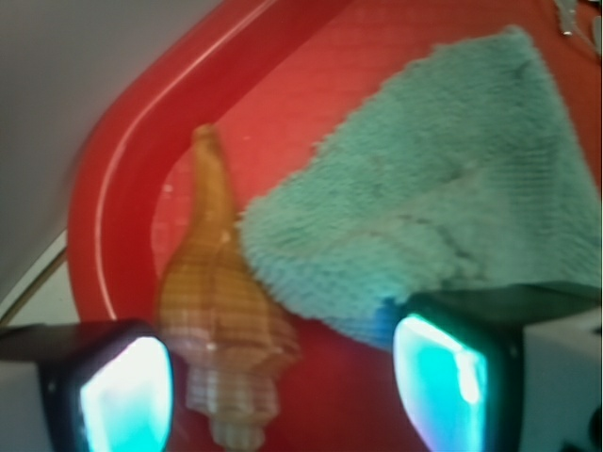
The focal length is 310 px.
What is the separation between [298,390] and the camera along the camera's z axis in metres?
0.089

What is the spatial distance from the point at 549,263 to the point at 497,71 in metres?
0.052

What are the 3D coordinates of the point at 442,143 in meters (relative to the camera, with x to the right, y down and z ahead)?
(0.039, -0.022, 0.077)

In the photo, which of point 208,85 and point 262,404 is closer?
point 262,404

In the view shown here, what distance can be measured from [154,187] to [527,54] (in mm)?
114

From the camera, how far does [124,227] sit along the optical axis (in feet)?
0.308

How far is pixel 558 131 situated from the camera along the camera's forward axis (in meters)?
0.074

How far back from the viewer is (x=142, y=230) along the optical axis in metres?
0.097

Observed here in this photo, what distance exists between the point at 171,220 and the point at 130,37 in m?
0.055

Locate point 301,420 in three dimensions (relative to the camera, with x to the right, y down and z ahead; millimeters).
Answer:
(4, 55, 88)

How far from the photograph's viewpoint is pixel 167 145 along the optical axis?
9.7 centimetres

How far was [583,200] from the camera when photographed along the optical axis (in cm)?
7.3

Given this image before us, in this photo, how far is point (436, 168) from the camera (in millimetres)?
77

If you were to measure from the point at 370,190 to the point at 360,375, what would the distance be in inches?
2.07

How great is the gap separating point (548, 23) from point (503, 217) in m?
0.082

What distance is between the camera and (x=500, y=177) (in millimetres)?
72

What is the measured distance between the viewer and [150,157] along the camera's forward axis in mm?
96

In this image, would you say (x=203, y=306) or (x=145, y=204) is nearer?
(x=203, y=306)

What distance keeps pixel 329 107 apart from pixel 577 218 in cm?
7.5

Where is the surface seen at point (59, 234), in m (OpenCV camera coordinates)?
(-0.080, 0.001, 0.105)

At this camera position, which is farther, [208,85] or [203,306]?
[208,85]
